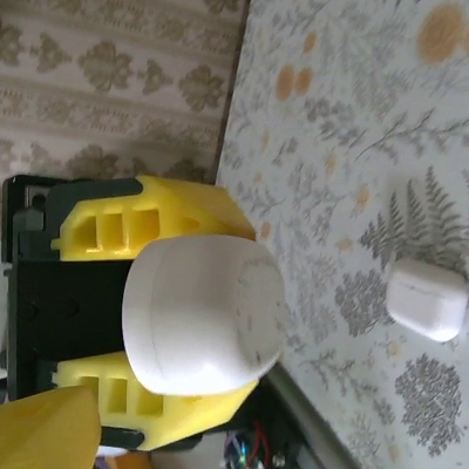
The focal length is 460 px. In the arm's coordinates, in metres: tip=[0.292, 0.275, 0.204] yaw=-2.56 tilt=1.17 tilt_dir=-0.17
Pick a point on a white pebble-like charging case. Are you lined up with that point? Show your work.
White pebble-like charging case: at (203, 315)
Going straight down, the gripper lands: right of the picture
Error right in the picture ~ -0.016 m
Error up in the picture ~ 0.019 m
Picture right, in the arm's axes = (cos(yaw), sin(yaw)) = (cos(-2.56), sin(-2.56)) = (-0.836, -0.549)
Picture up, in the arm's axes = (-sin(yaw), cos(yaw)) = (0.549, -0.836)
Move = error right * picture right + error up * picture up = -0.016 * (-0.836, -0.549) + 0.019 * (0.549, -0.836) = (0.024, -0.007) m
New position = tip + move = (0.292, 0.275) + (0.024, -0.007) = (0.316, 0.268) m
Distance to move = sqrt(0.024**2 + (-0.007)**2) = 0.025 m
Lined up (within 0.02 m)? 0.025 >= 0.02, so no
